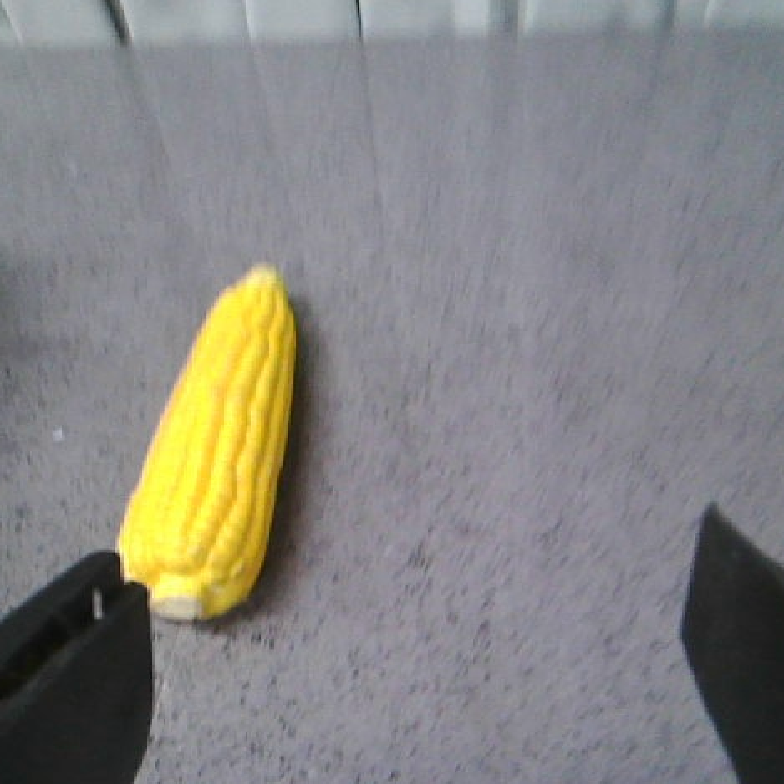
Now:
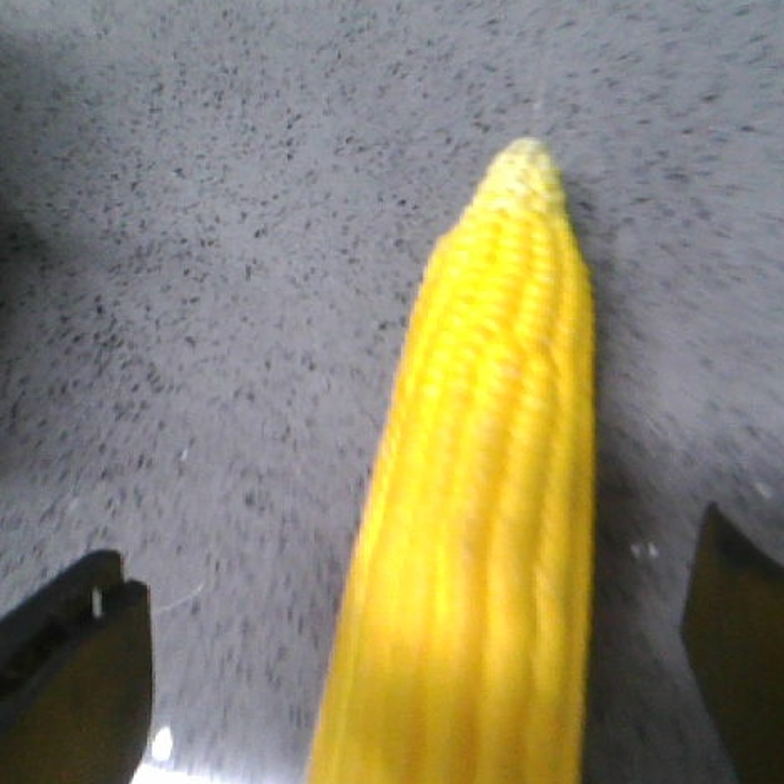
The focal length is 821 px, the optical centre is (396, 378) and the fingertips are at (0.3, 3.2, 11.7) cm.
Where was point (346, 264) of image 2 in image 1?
[167, 343]
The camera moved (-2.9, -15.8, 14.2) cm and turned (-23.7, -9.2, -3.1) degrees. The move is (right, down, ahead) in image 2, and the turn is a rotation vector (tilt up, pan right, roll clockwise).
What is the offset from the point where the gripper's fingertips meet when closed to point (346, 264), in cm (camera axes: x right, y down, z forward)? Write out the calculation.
In image 1: (167, 343)
Lens distortion: small
With the camera's turn undone = (167, 343) rotated by (23.7, 9.2, 3.1) degrees = (300, -28)
Parallax in y = -28 - 264 = -292 px
Pixels from centre = -28 - 378 = -406 px
Depth = (focal length * move down - pixels from centre * move ahead) / parallax = (821 * (-15.8) - (-406) * 14.2) / (-292) = (-12971.8 - (-5765.2)) / (-292) = -7206.6 / (-292) = 24.7 cm
Right of the camera = (x - centre x) * depth / focal length = (346 - 396) * 24.7 / 821 = -1.5 cm
Down from the camera = (y - centre y) * depth / focal length = (264 - 378) * 24.7 / 821 = -3.4 cm
From the fingertips = (right, down, depth) - fingertips = (-1.5, -3.4, 24.7) - (0.3, 3.2, 11.7) = (-1.8, -6.6, 13.0) cm
Is that point where the fingertips would close? no
